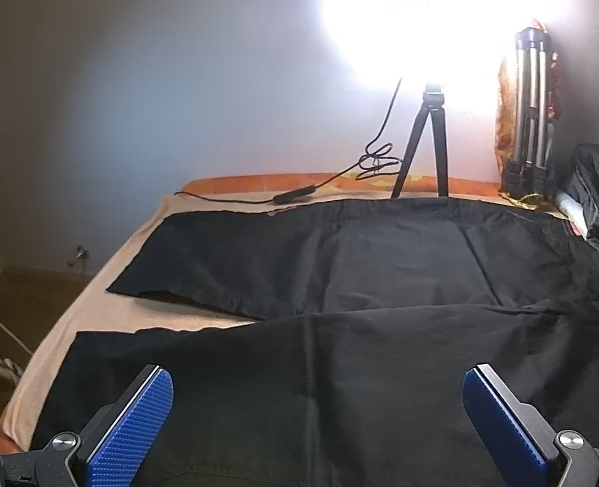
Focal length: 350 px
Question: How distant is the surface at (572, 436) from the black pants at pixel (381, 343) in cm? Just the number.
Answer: 23

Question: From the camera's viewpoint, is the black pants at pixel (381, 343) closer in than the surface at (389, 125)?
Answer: Yep.

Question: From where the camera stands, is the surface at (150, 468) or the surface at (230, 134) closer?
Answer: surface at (150, 468)

